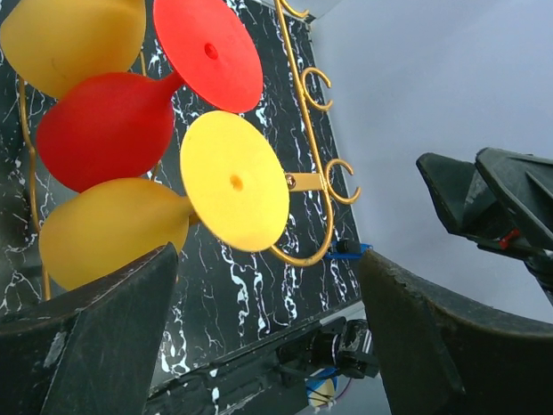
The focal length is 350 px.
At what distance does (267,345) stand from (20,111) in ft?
1.595

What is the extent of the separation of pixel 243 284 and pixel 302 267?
0.149 metres

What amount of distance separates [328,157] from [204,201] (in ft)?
2.321

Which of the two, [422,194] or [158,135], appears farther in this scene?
[422,194]

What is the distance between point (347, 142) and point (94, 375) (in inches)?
34.31

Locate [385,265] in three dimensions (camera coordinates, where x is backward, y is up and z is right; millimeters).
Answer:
(-117, -19, 36)

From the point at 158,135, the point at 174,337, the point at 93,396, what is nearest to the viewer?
the point at 93,396

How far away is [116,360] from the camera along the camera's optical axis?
0.092 meters

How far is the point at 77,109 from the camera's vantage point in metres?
0.230

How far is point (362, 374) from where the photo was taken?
1.805ft

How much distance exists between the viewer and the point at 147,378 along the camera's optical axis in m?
0.115

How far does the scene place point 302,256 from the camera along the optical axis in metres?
0.698

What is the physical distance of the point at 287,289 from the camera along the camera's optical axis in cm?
64.4

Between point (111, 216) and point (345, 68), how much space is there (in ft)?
2.680

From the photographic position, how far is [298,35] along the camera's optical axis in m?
0.877

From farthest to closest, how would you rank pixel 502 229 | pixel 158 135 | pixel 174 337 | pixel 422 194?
pixel 422 194
pixel 174 337
pixel 502 229
pixel 158 135

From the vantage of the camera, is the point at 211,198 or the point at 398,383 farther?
the point at 211,198

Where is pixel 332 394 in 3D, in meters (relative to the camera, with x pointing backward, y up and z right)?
(-0.645, -0.348, 0.104)

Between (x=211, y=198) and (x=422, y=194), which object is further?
(x=422, y=194)

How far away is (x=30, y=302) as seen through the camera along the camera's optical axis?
0.378m

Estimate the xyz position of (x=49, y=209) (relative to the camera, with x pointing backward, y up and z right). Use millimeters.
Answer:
(-412, -3, -274)

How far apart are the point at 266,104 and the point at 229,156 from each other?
582 millimetres

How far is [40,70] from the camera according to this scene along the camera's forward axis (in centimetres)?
25.0
